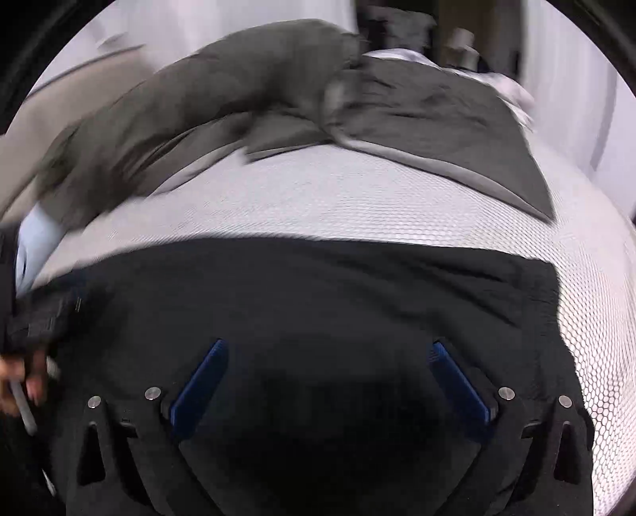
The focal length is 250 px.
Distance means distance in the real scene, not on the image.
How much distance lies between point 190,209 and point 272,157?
162 mm

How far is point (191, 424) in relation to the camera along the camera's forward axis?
0.066m

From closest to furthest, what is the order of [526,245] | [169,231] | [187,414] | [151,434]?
[151,434], [187,414], [526,245], [169,231]

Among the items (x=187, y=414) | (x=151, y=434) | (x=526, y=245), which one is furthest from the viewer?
(x=526, y=245)

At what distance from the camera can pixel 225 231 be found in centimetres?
27.7

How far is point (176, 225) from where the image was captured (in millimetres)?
302

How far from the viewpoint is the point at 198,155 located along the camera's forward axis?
415 mm

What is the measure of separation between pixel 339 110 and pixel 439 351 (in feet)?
1.366

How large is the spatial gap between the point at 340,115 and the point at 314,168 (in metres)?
0.126

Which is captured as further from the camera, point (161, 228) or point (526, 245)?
point (161, 228)

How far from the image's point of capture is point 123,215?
1.194 feet

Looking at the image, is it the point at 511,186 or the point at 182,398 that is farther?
the point at 511,186

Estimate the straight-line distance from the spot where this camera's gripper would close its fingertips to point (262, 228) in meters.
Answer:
0.181

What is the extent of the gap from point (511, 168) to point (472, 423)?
1.208 feet

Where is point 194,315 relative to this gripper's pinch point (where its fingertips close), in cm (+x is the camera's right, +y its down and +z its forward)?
(-11.8, 0.2, 7.0)

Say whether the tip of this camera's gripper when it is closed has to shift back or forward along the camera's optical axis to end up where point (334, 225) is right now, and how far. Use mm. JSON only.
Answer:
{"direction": "forward", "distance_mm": 133}

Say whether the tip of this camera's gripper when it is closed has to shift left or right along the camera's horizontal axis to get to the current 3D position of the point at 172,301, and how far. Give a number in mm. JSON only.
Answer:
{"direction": "left", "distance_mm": 153}

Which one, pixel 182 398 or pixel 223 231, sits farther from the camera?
pixel 223 231

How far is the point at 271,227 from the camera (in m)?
0.271

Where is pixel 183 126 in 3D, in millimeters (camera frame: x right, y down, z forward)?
(-304, -321, 398)

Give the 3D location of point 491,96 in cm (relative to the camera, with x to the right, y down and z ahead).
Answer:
(44.5, -46.9, 40.0)

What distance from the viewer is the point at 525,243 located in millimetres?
209

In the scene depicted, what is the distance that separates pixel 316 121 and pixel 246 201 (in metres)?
0.201

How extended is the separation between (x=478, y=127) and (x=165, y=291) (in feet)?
1.846

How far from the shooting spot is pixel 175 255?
0.261 meters

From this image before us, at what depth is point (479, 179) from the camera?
9.94 inches

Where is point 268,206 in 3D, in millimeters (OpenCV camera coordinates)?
(-70, -83, 296)
